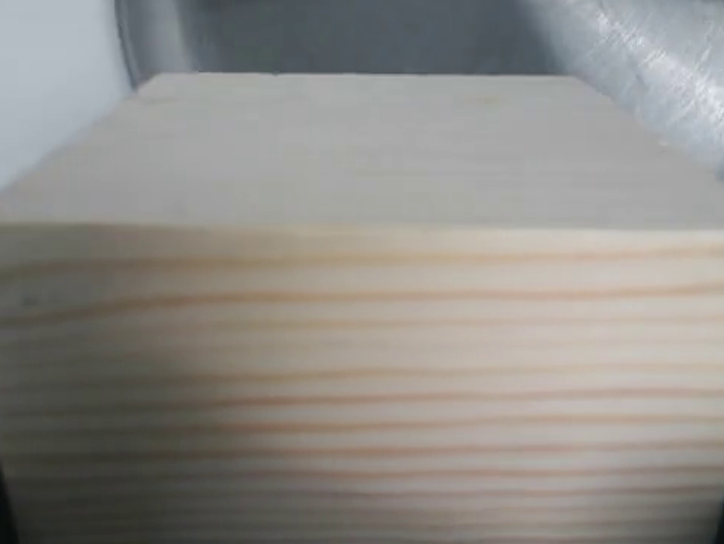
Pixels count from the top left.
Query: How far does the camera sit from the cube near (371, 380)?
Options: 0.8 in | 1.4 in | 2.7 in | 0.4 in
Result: 2.7 in
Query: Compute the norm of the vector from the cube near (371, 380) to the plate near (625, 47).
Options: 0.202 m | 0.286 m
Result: 0.202 m
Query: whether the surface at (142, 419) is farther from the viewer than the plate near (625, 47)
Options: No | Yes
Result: No
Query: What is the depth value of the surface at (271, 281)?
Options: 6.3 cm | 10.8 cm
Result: 6.3 cm
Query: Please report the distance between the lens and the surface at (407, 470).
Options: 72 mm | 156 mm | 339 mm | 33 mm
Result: 72 mm
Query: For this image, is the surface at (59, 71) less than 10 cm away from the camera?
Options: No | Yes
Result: No
